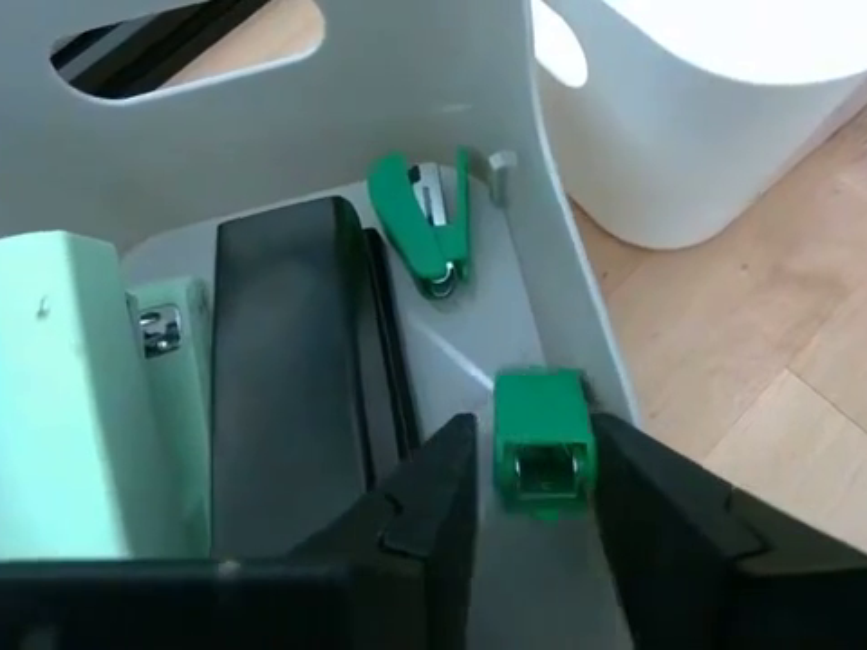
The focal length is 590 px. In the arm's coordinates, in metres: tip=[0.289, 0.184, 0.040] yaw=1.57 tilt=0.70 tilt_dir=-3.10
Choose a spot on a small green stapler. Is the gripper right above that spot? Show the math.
Small green stapler: at (542, 434)
Going straight down, the gripper lands at: (530, 432)
Error right in the image ≈ 0.001 m
Error up in the image ≈ -0.002 m
Image right, in the arm's axes = (cos(yaw), sin(yaw)) = (cos(1.57), sin(1.57)) = (0.001, 1.000)
Image up, in the arm's axes = (-sin(yaw), cos(yaw)) = (-1.000, 0.001)
Move = error right × image right + error up × image up = 0.001 × (0.001, 1.000) + (-0.002) × (-1.000, 0.001) = (0.002, 0.001) m
Target = tip + move = (0.289, 0.184) + (0.002, 0.001) = (0.291, 0.185) m
Length of the move = √(0.002² + 0.001²) = 0.002 m
Lined up (within 0.02 m)? 0.002 < 0.02, so yes
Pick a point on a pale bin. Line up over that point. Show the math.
Pale bin: at (438, 82)
Going straight down, the gripper lands at: (530, 432)
Error right in the image ≈ -0.019 m
Error up in the image ≈ 0.084 m
Image right, in the arm's axes = (cos(yaw), sin(yaw)) = (cos(1.57), sin(1.57)) = (0.001, 1.000)
Image up, in the arm's axes = (-sin(yaw), cos(yaw)) = (-1.000, 0.001)
Move = error right × image right + error up × image up = -0.019 × (0.001, 1.000) + 0.084 × (-1.000, 0.001) = (-0.084, -0.019) m
Target = tip + move = (0.289, 0.184) + (-0.084, -0.019) = (0.205, 0.165) m
Length of the move = √((-0.084)² + (-0.019)²) = 0.086 m
Lined up to begin with (within 0.02 m)? 0.086 ≥ 0.02, so no
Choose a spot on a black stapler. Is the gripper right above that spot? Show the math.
Black stapler: at (293, 363)
Going straight down, the gripper lands at: (530, 432)
Error right in the image ≈ -0.045 m
Error up in the image ≈ 0.013 m
Image right, in the arm's axes = (cos(yaw), sin(yaw)) = (cos(1.57), sin(1.57)) = (0.001, 1.000)
Image up, in the arm's axes = (-sin(yaw), cos(yaw)) = (-1.000, 0.001)
Move = error right × image right + error up × image up = -0.045 × (0.001, 1.000) + 0.013 × (-1.000, 0.001) = (-0.013, -0.045) m
Target = tip + move = (0.289, 0.184) + (-0.013, -0.045) = (0.276, 0.139) m
Length of the move = √((-0.013)² + (-0.045)²) = 0.047 m
Lined up (within 0.02 m)? 0.047 ≥ 0.02, so no
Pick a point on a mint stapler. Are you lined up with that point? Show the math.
Mint stapler: at (40, 398)
Going straight down, the gripper lands at: (530, 432)
Error right in the image ≈ -0.089 m
Error up in the image ≈ 0.005 m
Image right, in the arm's axes = (cos(yaw), sin(yaw)) = (cos(1.57), sin(1.57)) = (0.001, 1.000)
Image up, in the arm's axes = (-sin(yaw), cos(yaw)) = (-1.000, 0.001)
Move = error right × image right + error up × image up = -0.089 × (0.001, 1.000) + 0.005 × (-1.000, 0.001) = (-0.005, -0.089) m
Target = tip + move = (0.289, 0.184) + (-0.005, -0.089) = (0.284, 0.095) m
Length of the move = √((-0.005)² + (-0.089)²) = 0.089 m
Lined up (within 0.02 m)? 0.089 ≥ 0.02, so no
